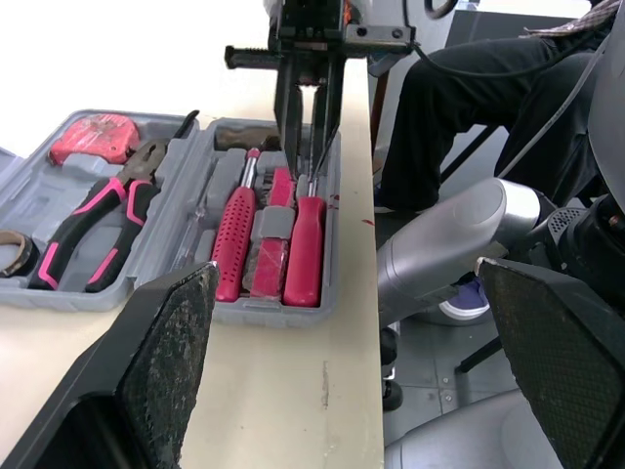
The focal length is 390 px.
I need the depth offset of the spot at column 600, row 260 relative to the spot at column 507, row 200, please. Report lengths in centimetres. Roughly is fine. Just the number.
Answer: -11
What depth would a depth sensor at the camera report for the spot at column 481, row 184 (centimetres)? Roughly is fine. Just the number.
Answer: 41
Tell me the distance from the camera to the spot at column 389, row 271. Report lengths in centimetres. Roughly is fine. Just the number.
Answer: 48
